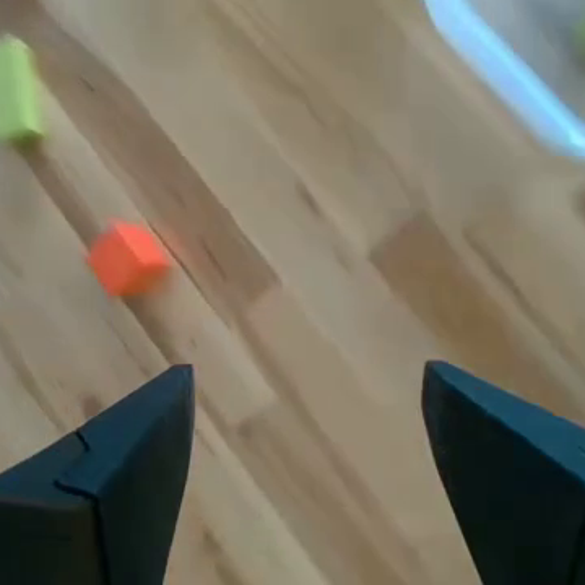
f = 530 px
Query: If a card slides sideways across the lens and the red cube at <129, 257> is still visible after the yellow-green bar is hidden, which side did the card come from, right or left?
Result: left
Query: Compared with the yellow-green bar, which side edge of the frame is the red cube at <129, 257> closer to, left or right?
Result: right
